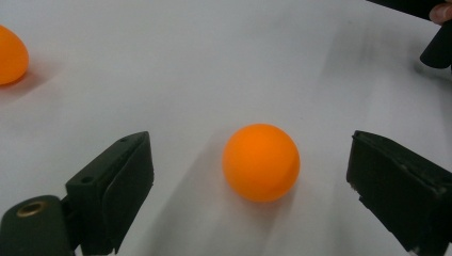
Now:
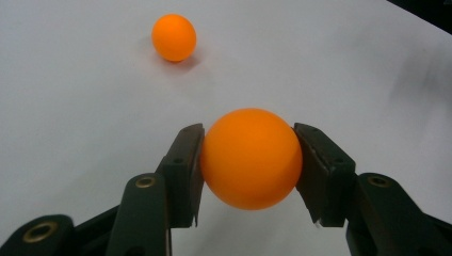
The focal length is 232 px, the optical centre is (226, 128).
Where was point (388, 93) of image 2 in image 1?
[317, 74]
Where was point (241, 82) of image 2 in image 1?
[106, 96]
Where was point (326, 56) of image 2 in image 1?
[234, 44]
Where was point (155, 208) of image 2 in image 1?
on the gripper
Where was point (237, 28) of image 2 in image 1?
[114, 31]
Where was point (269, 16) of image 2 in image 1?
[161, 13]
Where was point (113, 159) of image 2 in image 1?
out of view
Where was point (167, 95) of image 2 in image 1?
out of view
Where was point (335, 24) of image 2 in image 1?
[247, 9]
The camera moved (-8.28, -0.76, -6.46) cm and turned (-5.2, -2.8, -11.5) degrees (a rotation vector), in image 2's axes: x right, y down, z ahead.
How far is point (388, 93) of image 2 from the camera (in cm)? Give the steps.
In image 1: (317, 74)
Lens distortion: small
Corrected for the turn = (317, 74) rotated by (5.2, 2.8, 11.5) degrees = (344, 71)
Shift in x = 344 - 388 = -44 px
Pixels from centre = 344 - 226 = 118 px
Depth = (focal length · move right - pixels from centre · move ahead) / shift = (232 · (-8.28) - 118 · (-6.46)) / (-44) = (-1920.96 - (-762.28)) / (-44) = -1158.68 / (-44) = 26.3 cm
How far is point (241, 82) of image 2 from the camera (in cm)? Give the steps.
In image 1: (106, 96)
Lens distortion: small
Corrected for the turn = (106, 96) rotated by (5.2, 2.8, 11.5) degrees = (128, 53)
Shift in x = 128 - 241 = -113 px
Pixels from centre = 128 - 226 = -98 px
Depth = (focal length · move right - pixels from centre · move ahead) / shift = (232 · (-8.28) - (-98) · (-6.46)) / (-113) = (-1920.96 - 633.08) / (-113) = -2554.04 / (-113) = 22.6 cm
